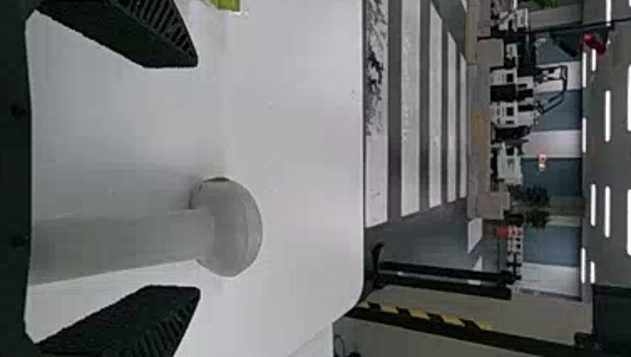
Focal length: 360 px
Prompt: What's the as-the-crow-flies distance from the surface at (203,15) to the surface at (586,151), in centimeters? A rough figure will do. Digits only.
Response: 1461

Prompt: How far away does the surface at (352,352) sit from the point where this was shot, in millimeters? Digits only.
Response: 2244

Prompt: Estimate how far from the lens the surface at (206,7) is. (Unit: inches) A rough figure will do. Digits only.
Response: 12

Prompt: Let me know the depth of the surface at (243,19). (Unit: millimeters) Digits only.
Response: 341

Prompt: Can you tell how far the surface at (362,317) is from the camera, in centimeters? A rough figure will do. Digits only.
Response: 143

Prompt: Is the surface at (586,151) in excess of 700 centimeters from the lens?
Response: yes

